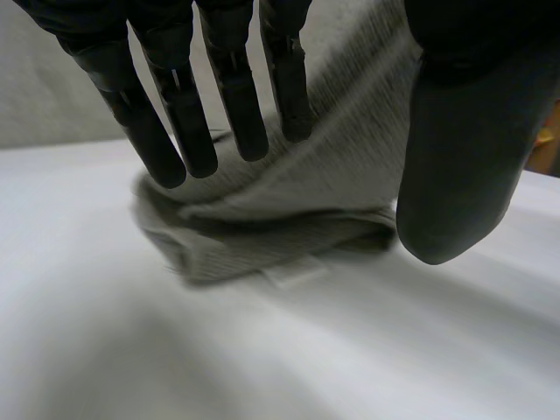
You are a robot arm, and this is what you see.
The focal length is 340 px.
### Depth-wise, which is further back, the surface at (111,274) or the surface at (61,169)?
surface at (61,169)

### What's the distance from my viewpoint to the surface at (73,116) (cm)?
59.2

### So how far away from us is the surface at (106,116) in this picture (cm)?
62.6

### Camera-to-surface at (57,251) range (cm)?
28.3

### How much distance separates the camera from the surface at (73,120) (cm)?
59.4

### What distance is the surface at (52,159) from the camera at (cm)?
52.3

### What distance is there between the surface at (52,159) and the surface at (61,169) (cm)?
5.8

